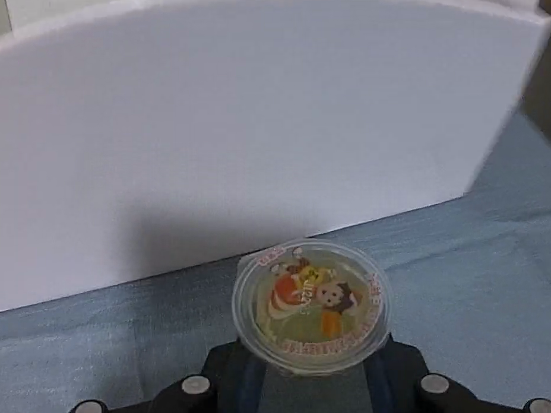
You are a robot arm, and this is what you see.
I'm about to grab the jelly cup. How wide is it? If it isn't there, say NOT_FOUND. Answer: About 4.6 centimeters.
